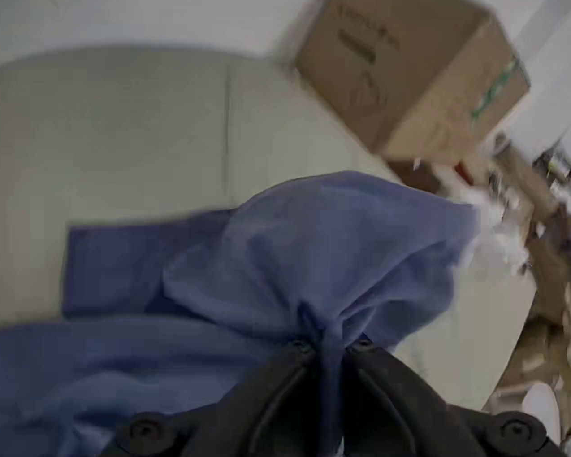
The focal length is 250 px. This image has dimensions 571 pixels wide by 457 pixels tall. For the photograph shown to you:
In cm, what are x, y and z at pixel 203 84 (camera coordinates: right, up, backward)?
(-19.6, 31.6, -50.3)

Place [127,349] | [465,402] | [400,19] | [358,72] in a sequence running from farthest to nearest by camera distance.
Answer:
[358,72] → [400,19] → [465,402] → [127,349]

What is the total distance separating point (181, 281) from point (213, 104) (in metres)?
0.386

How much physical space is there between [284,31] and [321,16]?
0.593 ft

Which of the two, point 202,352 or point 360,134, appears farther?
point 360,134

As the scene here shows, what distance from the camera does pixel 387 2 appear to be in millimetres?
438

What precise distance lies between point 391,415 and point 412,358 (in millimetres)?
296

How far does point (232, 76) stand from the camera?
574 mm

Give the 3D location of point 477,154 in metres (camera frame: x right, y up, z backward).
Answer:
(0.881, 0.354, -0.926)

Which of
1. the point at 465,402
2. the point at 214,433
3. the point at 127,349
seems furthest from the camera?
the point at 465,402

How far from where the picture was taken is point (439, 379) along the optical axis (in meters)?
0.277

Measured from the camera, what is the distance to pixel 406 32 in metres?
0.424

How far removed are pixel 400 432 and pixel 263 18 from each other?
103.1 centimetres

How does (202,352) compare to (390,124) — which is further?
(390,124)

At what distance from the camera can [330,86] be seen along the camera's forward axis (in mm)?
663

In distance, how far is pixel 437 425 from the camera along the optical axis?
43mm

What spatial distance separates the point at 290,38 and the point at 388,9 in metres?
0.442

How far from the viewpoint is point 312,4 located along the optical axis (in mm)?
665

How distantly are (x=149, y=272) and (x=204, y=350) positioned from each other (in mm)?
99

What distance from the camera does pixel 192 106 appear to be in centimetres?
44.5

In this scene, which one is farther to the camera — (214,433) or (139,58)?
(139,58)

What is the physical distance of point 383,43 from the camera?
48.3 centimetres

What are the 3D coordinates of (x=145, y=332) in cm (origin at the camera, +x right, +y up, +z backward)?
(-12.8, -9.0, -19.8)
